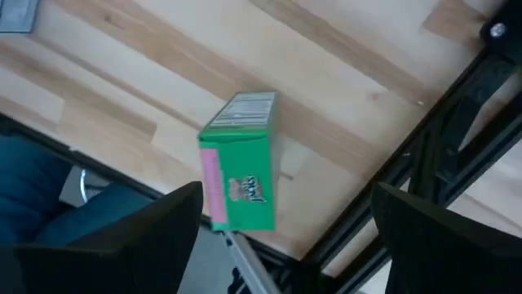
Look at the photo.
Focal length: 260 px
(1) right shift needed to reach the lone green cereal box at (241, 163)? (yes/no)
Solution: no
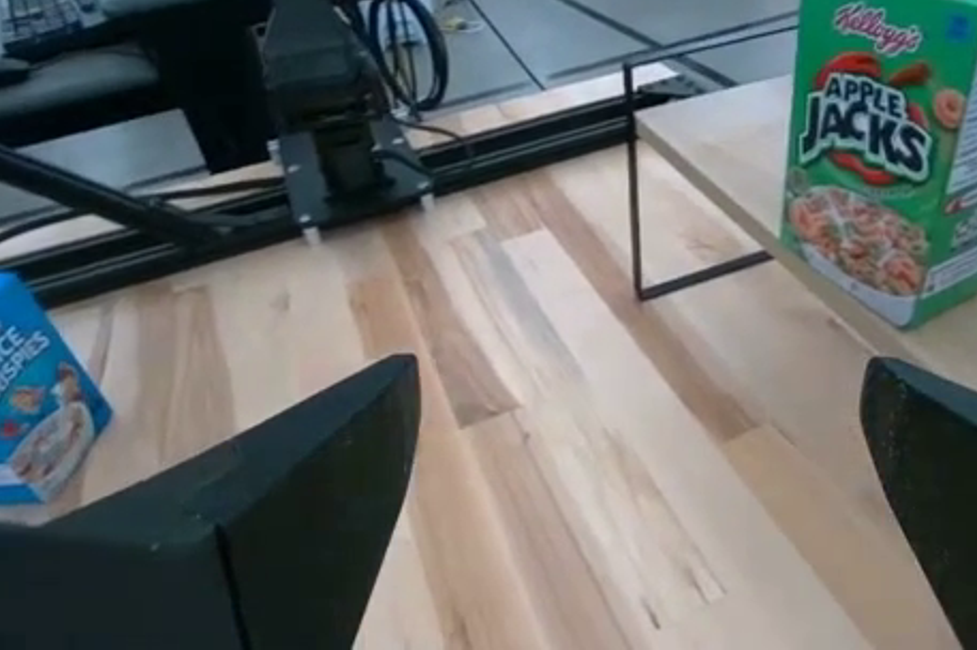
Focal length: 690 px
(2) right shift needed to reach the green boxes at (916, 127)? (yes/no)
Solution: yes
